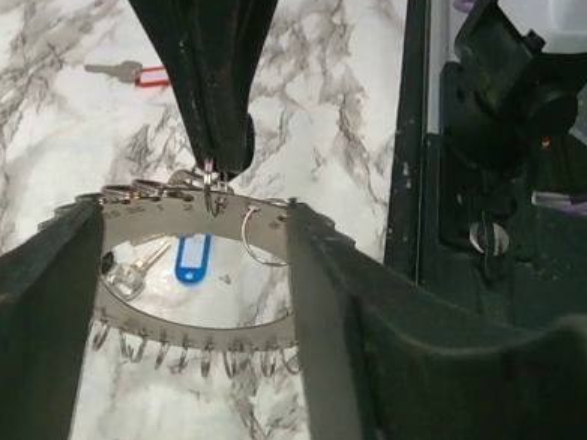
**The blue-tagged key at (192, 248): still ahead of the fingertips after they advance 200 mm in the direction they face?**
no

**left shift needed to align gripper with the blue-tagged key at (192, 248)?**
yes

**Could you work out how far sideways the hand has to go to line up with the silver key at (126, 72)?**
The lateral offset of the silver key at (126, 72) from the gripper fingertips is 77 mm to the left.

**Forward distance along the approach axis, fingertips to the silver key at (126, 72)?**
In the gripper's forward direction, the gap from the tips to the silver key at (126, 72) measures 311 mm.

